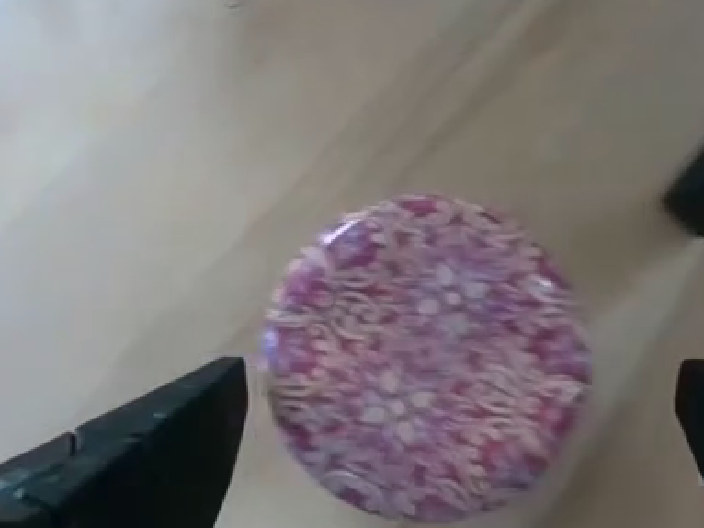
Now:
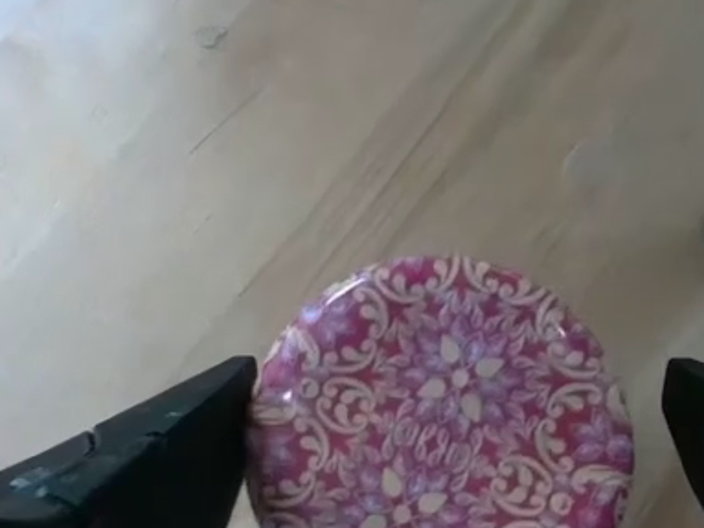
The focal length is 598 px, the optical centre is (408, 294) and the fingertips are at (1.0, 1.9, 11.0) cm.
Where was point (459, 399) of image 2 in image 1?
[450, 315]
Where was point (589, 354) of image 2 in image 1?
[560, 285]
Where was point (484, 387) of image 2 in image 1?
[471, 306]
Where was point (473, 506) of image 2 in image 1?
[457, 403]
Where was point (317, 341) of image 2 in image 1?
[333, 258]
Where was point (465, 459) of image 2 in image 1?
[453, 365]
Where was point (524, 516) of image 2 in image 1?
[500, 413]
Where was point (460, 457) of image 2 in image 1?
[449, 363]
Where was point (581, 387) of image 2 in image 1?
[553, 311]
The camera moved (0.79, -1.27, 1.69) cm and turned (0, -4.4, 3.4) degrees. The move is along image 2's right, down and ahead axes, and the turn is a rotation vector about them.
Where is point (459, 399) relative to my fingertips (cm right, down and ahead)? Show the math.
In image 1: (450, 315)
Lens distortion: small
With the camera's turn undone = (450, 315) rotated by (0, 4.4, -3.4) degrees = (498, 311)
Shift in y = 311 - 399 = -88 px
Pixels from centre = 311 - 294 = 17 px
Depth = (focal length * move down - pixels from centre * move ahead) / shift = (598 * (-1.27) - 17 * 1.69) / (-88) = (-759.46 - 28.73) / (-88) = -788.19 / (-88) = 9.0 cm
Right of the camera = (x - centre x) * depth / focal length = (459 - 408) * 9.0 / 598 = 0.8 cm
Down from the camera = (y - centre y) * depth / focal length = (399 - 294) * 9.0 / 598 = 1.6 cm
From the fingertips = (right, down, depth) - fingertips = (0.8, 1.6, 9.0) - (1.0, 1.9, 11.0) = (-0.2, -0.3, -2.0) cm
Is that point where the fingertips would close? maybe
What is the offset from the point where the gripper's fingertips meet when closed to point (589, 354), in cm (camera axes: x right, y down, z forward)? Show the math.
In image 1: (560, 285)
Lens distortion: small
With the camera's turn undone = (560, 285) rotated by (0, 4.4, -3.4) degrees = (609, 274)
Shift in y = 274 - 354 = -80 px
Pixels from centre = 274 - 294 = -20 px
Depth = (focal length * move down - pixels from centre * move ahead) / shift = (598 * (-1.27) - (-20) * 1.69) / (-80) = (-759.46 - (-33.8)) / (-80) = -725.66 / (-80) = 9.1 cm
Right of the camera = (x - centre x) * depth / focal length = (589 - 408) * 9.1 / 598 = 2.8 cm
Down from the camera = (y - centre y) * depth / focal length = (354 - 294) * 9.1 / 598 = 0.9 cm
From the fingertips = (right, down, depth) - fingertips = (2.8, 0.9, 9.1) - (1.0, 1.9, 11.0) = (1.8, -1.0, -1.9) cm
Is that point where the fingertips would close? maybe
